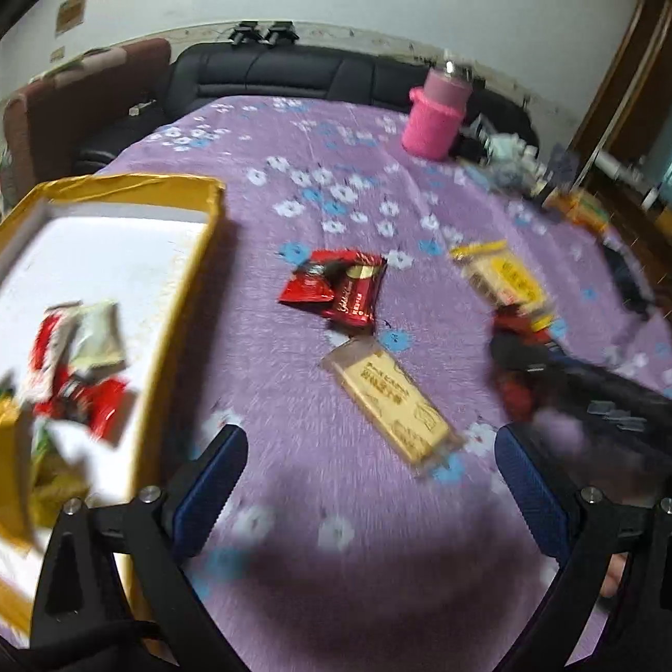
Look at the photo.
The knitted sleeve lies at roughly 14.3 in from the camera.
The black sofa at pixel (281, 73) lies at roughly 36.7 in from the camera.
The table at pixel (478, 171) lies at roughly 17.4 in from the camera.
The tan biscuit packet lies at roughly 6.9 in from the camera.
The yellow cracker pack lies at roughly 10.0 in from the camera.
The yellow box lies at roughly 5.8 in from the camera.
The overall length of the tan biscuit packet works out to 3.6 in.
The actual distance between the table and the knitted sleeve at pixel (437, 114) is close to 4.8 in.
